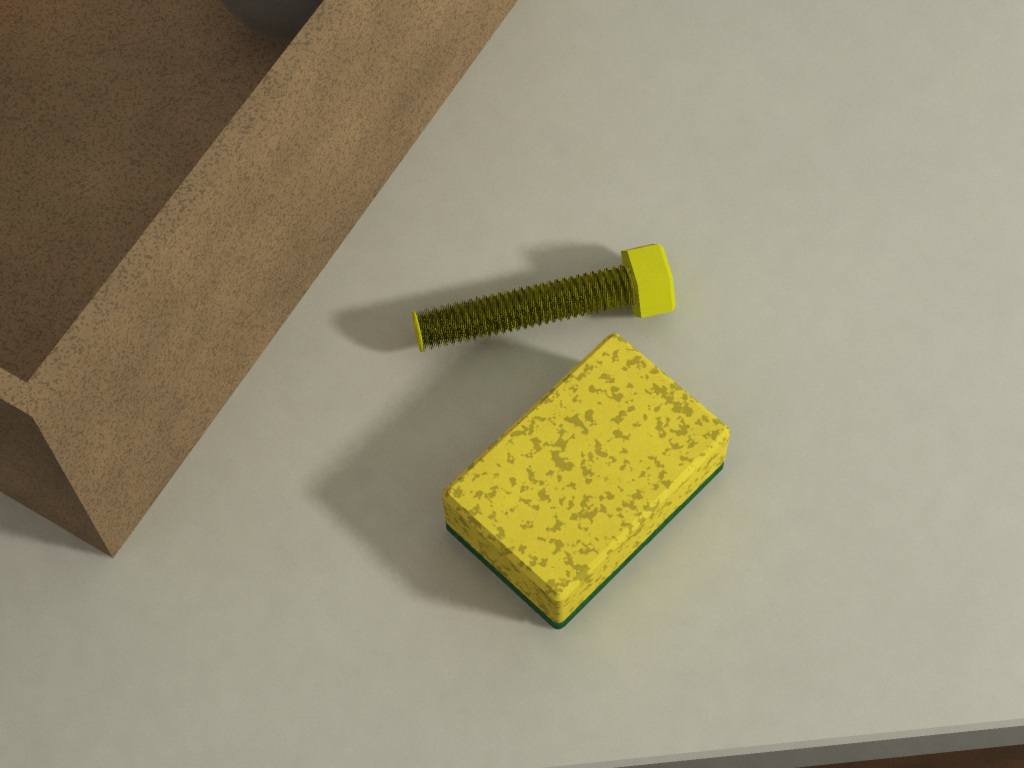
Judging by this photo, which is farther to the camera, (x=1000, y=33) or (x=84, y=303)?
(x=1000, y=33)

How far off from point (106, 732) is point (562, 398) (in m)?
0.192

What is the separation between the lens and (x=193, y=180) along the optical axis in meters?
0.614

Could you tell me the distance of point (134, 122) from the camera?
762mm

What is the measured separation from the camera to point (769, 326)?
2.372 ft

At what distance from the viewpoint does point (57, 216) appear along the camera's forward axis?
744mm

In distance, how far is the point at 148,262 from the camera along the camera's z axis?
601mm

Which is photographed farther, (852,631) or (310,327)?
(310,327)

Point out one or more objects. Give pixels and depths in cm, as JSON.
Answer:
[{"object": "sponge", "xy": [585, 479], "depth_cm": 66.3}]

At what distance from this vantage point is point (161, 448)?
679mm

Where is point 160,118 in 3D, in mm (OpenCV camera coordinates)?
(-137, -103, 763)

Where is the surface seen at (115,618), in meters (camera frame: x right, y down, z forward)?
(-0.137, 0.081, 0.678)

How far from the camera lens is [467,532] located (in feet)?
2.198

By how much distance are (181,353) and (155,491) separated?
0.063 metres

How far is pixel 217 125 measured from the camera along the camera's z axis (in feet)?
2.496

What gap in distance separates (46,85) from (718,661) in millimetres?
346

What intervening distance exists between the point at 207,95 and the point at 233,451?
0.499ft

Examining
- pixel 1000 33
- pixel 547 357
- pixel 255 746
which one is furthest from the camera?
pixel 1000 33
